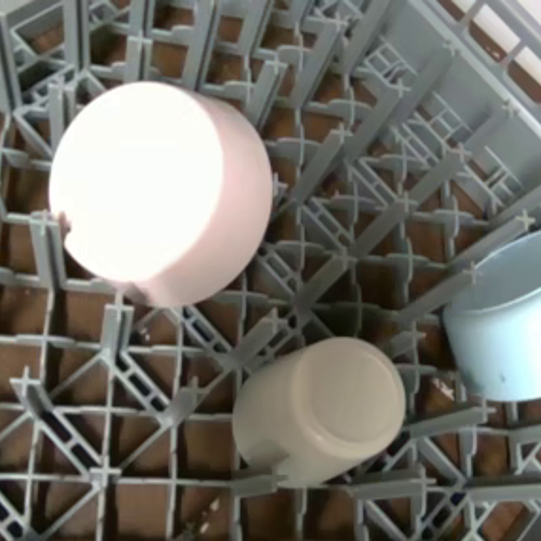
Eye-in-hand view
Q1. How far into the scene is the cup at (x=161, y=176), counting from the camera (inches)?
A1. Around 11 inches.

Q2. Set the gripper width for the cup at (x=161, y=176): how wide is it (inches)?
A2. I'd say 4 inches.

